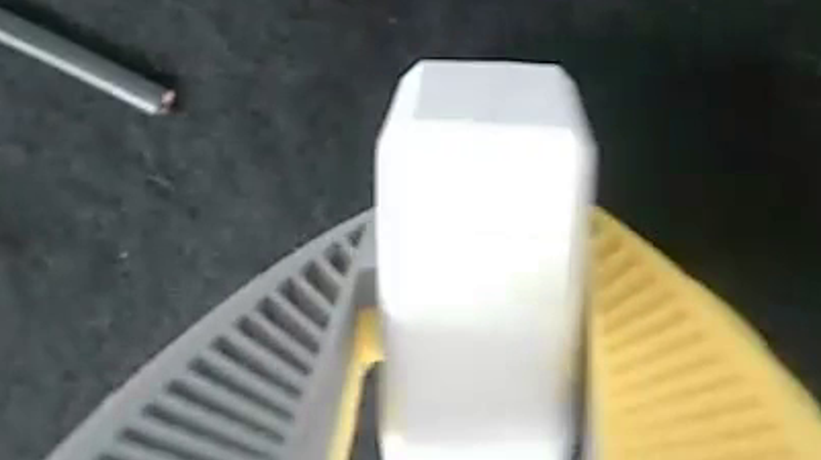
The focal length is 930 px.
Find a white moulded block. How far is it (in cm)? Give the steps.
Position in the image: (484, 144)
Edges: (379, 298), (579, 304)
Span in the image = √((579 - 379)² + (304 - 298)²) = 200 px
Physical span ≈ 2.2 cm
Depth = focal length · physical span / span in the image = 930 · 2.2 / 200 = 10.2 cm
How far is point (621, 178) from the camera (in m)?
0.13
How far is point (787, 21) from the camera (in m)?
0.12
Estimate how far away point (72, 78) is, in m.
0.15
